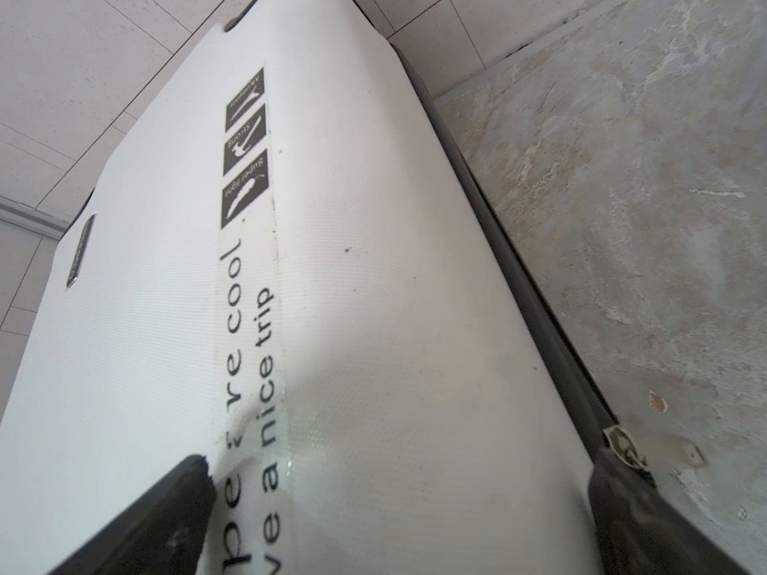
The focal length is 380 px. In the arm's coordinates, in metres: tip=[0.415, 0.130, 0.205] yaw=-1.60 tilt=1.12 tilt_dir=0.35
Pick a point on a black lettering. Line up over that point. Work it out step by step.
Black lettering: pixel (235, 324)
Going straight down, the gripper lands at: (384, 479)
Gap right in the picture ≈ -0.038 m
Gap up in the picture ≈ 0.039 m
Picture right, in the arm's axes = (cos(yaw), sin(yaw)) = (cos(-1.60), sin(-1.60)) = (-0.029, -1.000)
Picture up, in the arm's axes = (-sin(yaw), cos(yaw)) = (1.000, -0.029)
Move = gap right * picture right + gap up * picture up = -0.038 * (-0.029, -1.000) + 0.039 * (1.000, -0.029) = (0.040, 0.037) m
Goal = tip + move = (0.415, 0.130) + (0.040, 0.037) = (0.455, 0.167) m
Distance to move = sqrt(0.040^2 + 0.037^2) = 0.054 m
Already lined up (within 0.02 m)? 0.054 >= 0.02, so no
